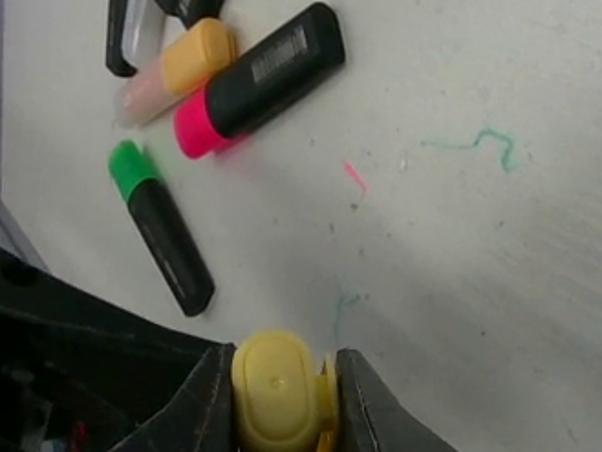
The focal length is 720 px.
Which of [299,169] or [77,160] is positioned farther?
[77,160]

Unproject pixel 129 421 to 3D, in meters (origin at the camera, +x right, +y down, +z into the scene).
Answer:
(-0.048, 0.055, 0.199)

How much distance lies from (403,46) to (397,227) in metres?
0.06

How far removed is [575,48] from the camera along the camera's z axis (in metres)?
0.18

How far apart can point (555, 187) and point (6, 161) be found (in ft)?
1.85

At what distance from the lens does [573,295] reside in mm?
184

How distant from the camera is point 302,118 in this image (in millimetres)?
275

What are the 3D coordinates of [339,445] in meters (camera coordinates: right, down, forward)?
(0.007, 0.040, 0.130)

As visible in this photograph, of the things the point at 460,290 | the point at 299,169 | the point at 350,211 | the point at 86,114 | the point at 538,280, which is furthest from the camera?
the point at 86,114

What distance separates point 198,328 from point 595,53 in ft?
0.79

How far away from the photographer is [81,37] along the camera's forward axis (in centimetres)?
46.3

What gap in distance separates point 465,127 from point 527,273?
1.82 inches

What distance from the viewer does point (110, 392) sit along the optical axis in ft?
0.62

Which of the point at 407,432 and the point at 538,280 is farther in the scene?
the point at 538,280

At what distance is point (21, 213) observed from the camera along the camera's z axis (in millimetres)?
617

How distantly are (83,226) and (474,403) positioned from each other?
34.3 centimetres

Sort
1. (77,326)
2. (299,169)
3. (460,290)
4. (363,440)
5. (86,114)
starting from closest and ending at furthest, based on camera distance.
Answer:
(363,440) < (77,326) < (460,290) < (299,169) < (86,114)

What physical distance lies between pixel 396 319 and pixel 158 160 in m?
0.19

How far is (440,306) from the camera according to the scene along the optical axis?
223mm

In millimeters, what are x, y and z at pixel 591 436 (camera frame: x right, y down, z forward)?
(75, 54, 183)

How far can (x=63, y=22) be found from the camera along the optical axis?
491mm

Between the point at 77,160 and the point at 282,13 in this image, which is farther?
the point at 77,160

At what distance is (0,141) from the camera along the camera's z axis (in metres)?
0.65
